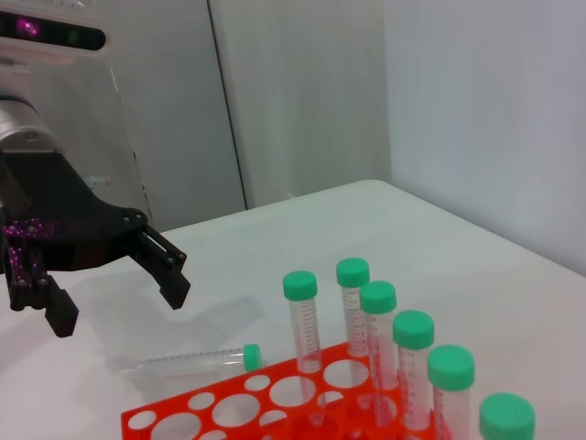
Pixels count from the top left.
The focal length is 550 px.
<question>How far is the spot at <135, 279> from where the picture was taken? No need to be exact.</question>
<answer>Roughly 64 centimetres.</answer>
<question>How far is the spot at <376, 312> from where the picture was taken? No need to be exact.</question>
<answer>Roughly 30 centimetres.</answer>
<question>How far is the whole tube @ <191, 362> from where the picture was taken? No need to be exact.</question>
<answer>Roughly 48 centimetres.</answer>
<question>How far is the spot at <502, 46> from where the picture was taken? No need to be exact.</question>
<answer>Roughly 58 centimetres.</answer>
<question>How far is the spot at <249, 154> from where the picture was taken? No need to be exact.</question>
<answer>Roughly 213 centimetres.</answer>
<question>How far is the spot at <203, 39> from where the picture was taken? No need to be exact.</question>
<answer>Roughly 206 centimetres.</answer>
